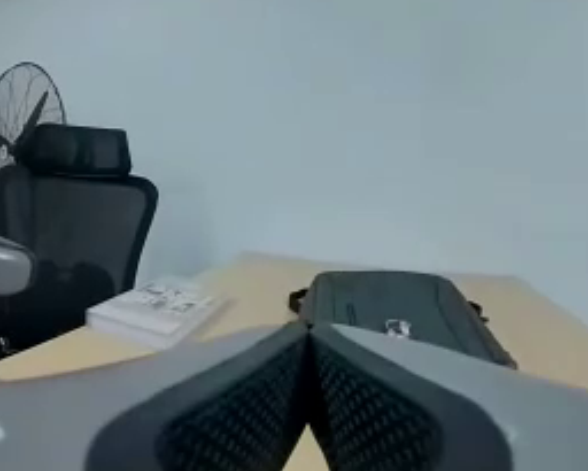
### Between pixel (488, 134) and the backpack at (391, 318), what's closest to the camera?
backpack at (391, 318)

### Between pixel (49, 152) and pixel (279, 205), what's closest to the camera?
pixel (49, 152)

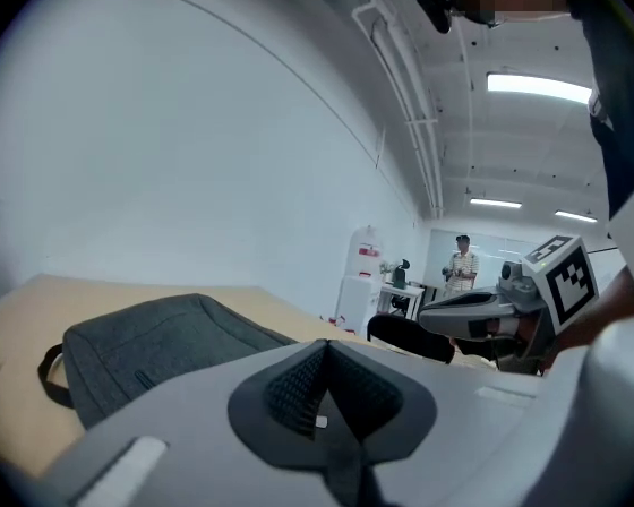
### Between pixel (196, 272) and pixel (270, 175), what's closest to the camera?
pixel (196, 272)

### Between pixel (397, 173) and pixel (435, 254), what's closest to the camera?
pixel (397, 173)

